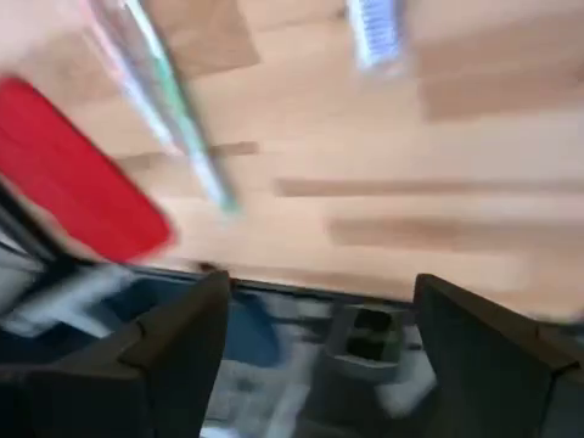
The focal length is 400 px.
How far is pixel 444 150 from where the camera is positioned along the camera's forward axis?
190 mm

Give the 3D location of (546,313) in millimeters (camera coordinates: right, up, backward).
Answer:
(154, -57, -239)

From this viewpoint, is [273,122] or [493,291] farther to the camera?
[493,291]

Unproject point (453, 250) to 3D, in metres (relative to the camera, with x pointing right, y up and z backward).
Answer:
(0.095, -0.018, -0.233)

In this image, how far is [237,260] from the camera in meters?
0.346

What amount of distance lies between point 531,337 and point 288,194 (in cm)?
19.7

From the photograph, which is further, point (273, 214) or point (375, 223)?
point (273, 214)

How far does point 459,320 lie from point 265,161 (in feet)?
0.586

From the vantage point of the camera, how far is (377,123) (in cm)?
19.5

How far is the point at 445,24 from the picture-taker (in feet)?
0.500

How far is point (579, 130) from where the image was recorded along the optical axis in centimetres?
16.0

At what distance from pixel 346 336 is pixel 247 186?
0.125m

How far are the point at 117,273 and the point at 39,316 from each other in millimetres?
106

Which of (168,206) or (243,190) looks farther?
(168,206)

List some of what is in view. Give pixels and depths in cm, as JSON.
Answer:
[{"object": "green toothbrush", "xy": [172, 90], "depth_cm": 23.2}]

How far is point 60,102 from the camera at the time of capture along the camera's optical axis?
0.288 metres

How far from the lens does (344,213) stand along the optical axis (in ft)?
0.815

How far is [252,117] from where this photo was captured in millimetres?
224
